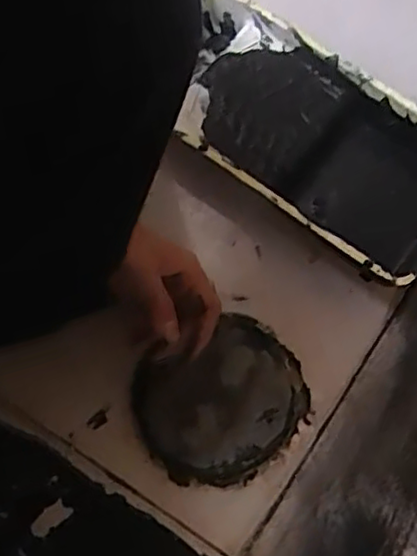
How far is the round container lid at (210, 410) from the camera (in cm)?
60.4
